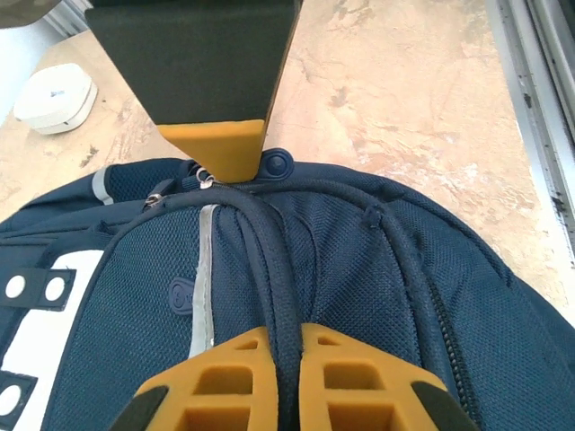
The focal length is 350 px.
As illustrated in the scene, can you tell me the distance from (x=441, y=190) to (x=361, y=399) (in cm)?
20.1

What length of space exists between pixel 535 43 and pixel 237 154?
0.267 metres

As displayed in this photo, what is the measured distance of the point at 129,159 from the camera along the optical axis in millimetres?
391

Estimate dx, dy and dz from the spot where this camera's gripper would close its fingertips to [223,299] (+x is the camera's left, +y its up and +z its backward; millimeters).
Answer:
(20, 10, -12)

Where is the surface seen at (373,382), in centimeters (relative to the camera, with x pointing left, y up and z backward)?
(-1.7, -3.2, -6.8)

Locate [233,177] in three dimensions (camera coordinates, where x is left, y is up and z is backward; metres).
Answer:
(0.020, 0.015, -0.137)

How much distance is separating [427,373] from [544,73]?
0.898 feet

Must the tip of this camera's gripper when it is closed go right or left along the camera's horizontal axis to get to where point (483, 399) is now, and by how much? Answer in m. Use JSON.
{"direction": "right", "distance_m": 0.050}

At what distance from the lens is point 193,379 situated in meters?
0.065

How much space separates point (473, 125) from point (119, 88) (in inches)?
17.44

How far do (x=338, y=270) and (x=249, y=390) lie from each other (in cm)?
4.9

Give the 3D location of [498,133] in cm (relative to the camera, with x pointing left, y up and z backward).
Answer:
(-14.3, 5.5, -23.4)

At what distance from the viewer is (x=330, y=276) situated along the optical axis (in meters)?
0.109

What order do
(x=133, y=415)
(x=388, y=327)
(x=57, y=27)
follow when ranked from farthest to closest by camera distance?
1. (x=57, y=27)
2. (x=388, y=327)
3. (x=133, y=415)

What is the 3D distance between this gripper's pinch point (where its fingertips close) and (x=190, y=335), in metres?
0.033

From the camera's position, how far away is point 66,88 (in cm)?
46.8

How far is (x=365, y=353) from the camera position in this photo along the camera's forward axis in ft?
0.239

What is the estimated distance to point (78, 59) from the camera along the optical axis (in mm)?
585

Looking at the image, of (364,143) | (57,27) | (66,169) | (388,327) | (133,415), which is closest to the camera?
(133,415)

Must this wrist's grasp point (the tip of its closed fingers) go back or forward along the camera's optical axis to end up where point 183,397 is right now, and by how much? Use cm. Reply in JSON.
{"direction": "back", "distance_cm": 3.3}

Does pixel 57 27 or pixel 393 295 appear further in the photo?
pixel 57 27

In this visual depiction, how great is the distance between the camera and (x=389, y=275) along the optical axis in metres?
0.103

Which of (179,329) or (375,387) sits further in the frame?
(179,329)

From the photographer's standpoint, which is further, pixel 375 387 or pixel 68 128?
pixel 68 128

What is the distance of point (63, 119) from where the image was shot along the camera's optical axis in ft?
1.517

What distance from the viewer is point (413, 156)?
0.823ft

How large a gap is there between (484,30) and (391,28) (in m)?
0.079
